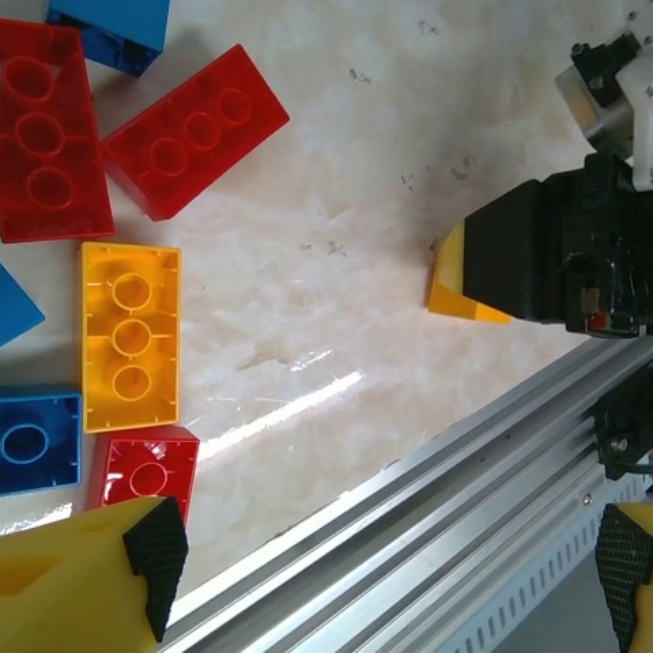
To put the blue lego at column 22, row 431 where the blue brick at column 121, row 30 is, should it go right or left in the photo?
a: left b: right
b: right
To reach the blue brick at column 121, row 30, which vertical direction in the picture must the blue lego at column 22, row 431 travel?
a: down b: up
b: up
